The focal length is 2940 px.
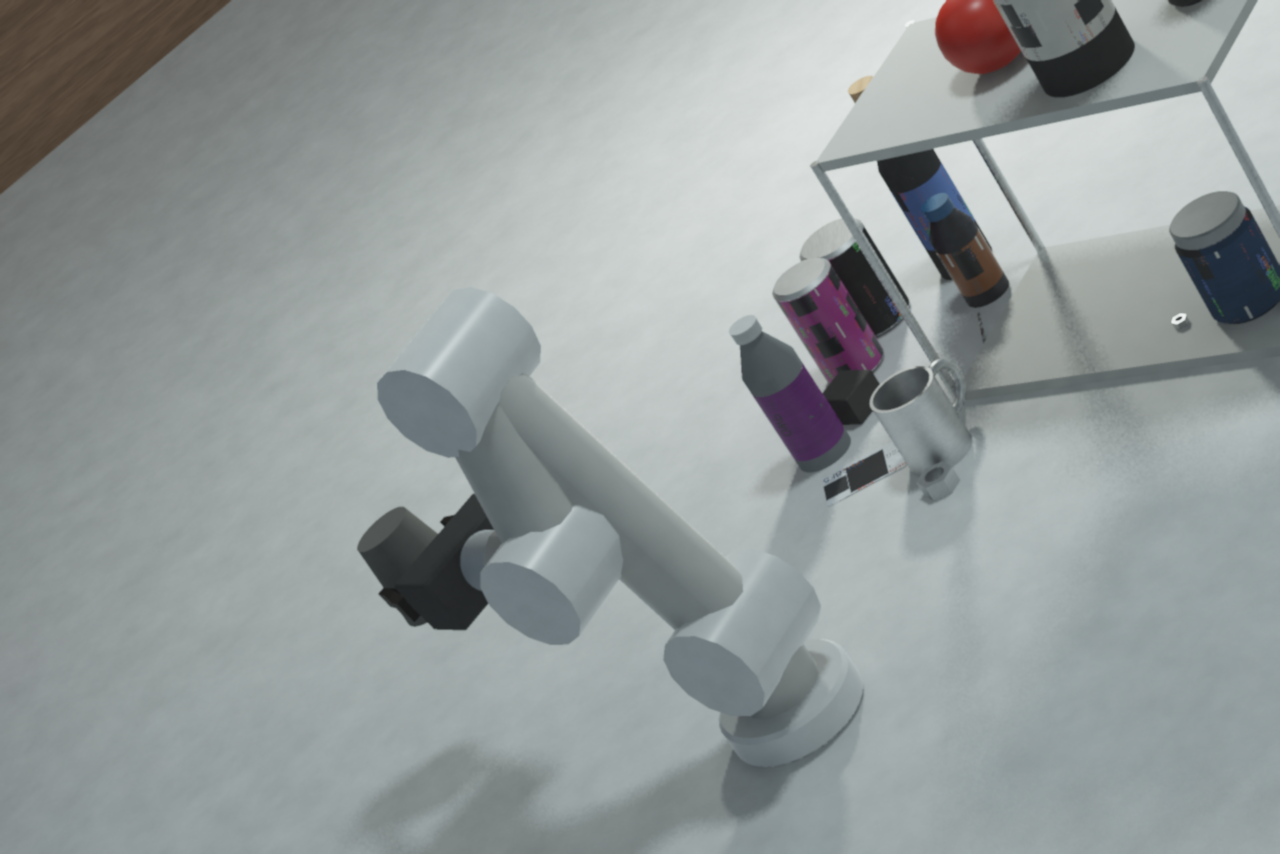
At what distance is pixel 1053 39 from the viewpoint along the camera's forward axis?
2504mm

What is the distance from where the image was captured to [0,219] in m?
5.005

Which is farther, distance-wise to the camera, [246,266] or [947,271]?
[246,266]

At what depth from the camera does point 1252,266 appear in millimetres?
2620

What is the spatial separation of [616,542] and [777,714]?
0.212 m

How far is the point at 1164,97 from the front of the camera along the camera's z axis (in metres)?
2.463

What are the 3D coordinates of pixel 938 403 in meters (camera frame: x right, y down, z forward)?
(0.277, -0.022, 2.729)

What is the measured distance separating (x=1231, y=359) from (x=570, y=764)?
0.702 m

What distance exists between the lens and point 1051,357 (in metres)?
2.786

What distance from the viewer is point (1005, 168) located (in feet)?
10.390

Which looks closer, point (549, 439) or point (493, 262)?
point (549, 439)

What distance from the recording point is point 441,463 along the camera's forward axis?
334.1 cm

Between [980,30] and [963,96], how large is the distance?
0.070 meters

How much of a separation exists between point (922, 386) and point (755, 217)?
0.679 metres

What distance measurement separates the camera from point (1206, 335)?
2.671 metres

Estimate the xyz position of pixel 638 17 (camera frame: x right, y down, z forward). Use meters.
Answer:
(-0.002, -0.574, 4.125)

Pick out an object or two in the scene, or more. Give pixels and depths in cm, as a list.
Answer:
- jar (1227, 257): 261.1 cm
- nut (938, 481): 270.9 cm

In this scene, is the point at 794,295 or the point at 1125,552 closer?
the point at 1125,552
